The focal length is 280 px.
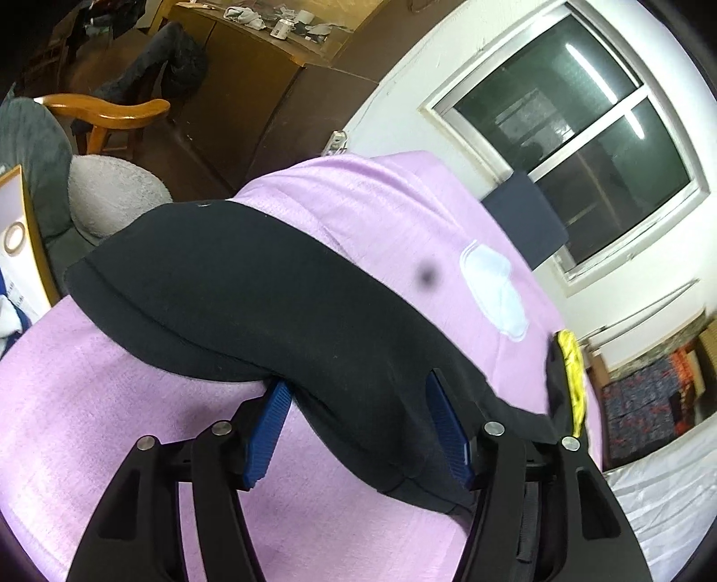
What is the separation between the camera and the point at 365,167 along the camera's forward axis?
24.1 centimetres

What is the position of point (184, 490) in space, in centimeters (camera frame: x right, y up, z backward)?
(-7.2, -7.7, -7.7)

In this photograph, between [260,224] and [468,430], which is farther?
[260,224]

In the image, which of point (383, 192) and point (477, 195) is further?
point (477, 195)

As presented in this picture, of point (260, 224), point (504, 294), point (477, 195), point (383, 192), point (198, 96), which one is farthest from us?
point (477, 195)

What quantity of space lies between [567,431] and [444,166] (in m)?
0.492

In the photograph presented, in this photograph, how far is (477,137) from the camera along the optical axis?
101.5 centimetres

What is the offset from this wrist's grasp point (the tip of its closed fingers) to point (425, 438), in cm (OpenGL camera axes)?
(3.6, -3.7, -0.4)

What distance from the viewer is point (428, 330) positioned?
0.547 ft

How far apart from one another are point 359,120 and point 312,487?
1.335 m

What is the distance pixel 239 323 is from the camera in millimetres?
112

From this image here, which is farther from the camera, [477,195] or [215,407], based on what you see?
[477,195]

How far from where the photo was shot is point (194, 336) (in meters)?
0.104

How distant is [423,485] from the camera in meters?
0.128

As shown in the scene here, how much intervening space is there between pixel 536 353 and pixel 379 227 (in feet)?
0.993

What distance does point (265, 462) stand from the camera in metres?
0.076

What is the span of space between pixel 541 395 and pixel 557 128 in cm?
122.0

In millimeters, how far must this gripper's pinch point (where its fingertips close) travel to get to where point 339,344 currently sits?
18

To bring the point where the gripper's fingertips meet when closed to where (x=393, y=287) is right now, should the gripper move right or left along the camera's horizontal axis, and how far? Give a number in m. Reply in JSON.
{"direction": "right", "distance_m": 0.025}

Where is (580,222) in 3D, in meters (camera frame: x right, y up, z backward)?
(1.058, 0.396, -0.969)

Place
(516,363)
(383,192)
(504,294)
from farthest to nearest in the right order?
(504,294) > (516,363) > (383,192)

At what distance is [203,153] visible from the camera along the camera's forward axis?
87.2 centimetres

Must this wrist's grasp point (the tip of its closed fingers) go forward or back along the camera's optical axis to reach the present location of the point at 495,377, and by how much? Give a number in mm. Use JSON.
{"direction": "forward", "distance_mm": 109}

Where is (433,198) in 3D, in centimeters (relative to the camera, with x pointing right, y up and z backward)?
(9.4, 13.6, -32.7)

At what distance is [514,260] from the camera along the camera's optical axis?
442mm

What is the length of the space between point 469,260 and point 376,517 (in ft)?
0.922

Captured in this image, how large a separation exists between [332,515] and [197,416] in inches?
3.12
